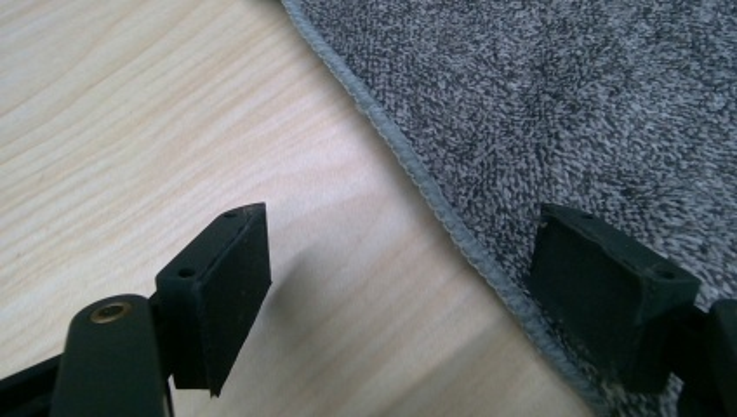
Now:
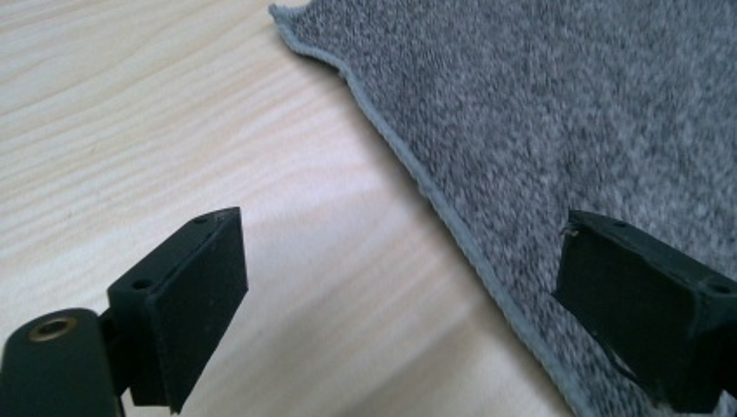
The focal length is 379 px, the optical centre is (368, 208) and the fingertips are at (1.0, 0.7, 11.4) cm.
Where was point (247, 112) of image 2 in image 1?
[209, 111]
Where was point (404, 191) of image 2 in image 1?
[403, 192]
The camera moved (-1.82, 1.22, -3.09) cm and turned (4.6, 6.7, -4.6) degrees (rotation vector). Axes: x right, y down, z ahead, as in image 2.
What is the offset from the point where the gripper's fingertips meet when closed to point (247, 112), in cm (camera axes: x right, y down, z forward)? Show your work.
In image 1: (209, 111)
Lens distortion: small
With the camera's turn undone = (209, 111) rotated by (-4.6, -6.7, 4.6) degrees = (165, 124)
Parallax in x = 165 - 247 = -82 px
Pixels from centre = 165 - 368 = -203 px
Depth = (focal length * move right - pixels from centre * move ahead) / parallax = (379 * (-1.82) - (-203) * (-3.09)) / (-82) = (-689.78 - 627.27) / (-82) = -1317.05 / (-82) = 16.1 cm
Right of the camera = (x - centre x) * depth / focal length = (247 - 368) * 16.1 / 379 = -5.1 cm
Down from the camera = (y - centre y) * depth / focal length = (112 - 208) * 16.1 / 379 = -4.1 cm
From the fingertips = (right, down, depth) - fingertips = (-5.1, -4.1, 16.1) - (1.0, 0.7, 11.4) = (-6.1, -4.8, 4.7) cm
Between the fingers? no
